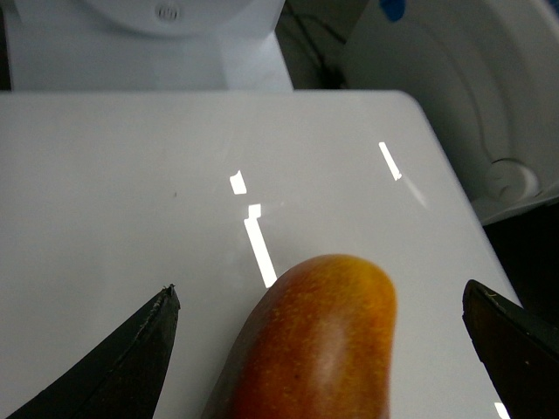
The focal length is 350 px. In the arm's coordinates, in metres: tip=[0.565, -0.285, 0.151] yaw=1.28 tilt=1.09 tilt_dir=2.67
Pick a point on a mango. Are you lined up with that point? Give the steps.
Mango: at (309, 357)
Going straight down, the gripper lands at: (288, 319)
Offset right in the picture ≈ 0.007 m
Offset up in the picture ≈ -0.013 m
Picture right, in the arm's axes = (cos(yaw), sin(yaw)) = (cos(1.28), sin(1.28)) = (0.287, 0.958)
Picture up, in the arm's axes = (-sin(yaw), cos(yaw)) = (-0.958, 0.287)
Move = offset right × picture right + offset up × picture up = 0.007 × (0.287, 0.958) + (-0.013) × (-0.958, 0.287) = (0.014, 0.003) m
New position = tip + move = (0.565, -0.285) + (0.014, 0.003) = (0.579, -0.282) m
Distance to move = √(0.014² + 0.003²) = 0.014 m
Lined up (within 0.02 m)? 0.014 < 0.02, so yes
